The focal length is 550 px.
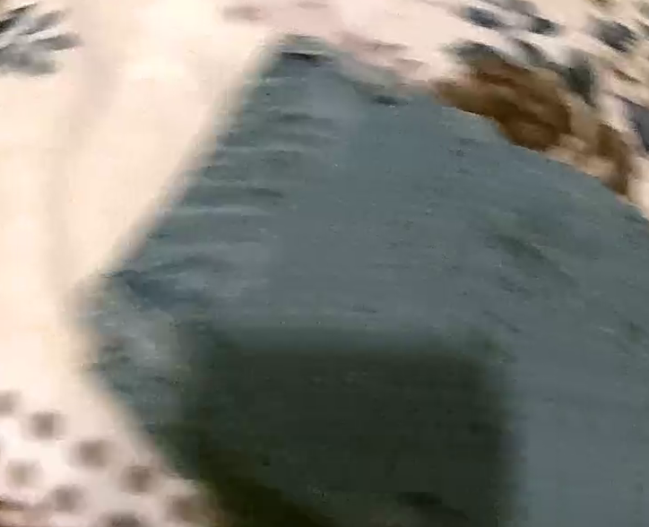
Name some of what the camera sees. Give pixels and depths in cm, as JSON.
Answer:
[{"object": "floral cover", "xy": [32, 117], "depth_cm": 23.3}]

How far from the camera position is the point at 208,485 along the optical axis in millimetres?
177

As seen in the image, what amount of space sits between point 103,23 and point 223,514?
0.254m

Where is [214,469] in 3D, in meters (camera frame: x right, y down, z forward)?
(-0.038, 0.071, 0.178)

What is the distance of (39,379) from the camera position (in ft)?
0.604

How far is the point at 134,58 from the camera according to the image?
255 millimetres

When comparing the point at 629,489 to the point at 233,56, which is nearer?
the point at 629,489

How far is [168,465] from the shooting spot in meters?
0.178

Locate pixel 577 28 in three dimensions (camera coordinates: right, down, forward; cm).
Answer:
(17.2, -16.5, 31.7)

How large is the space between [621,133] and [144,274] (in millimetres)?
268

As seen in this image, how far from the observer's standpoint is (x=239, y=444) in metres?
0.180

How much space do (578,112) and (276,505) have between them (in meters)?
0.259

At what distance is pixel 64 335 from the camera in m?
0.193

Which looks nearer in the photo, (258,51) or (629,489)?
(629,489)

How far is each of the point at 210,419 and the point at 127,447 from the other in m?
0.033

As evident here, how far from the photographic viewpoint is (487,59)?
11.19 inches

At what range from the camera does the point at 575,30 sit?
12.42 inches
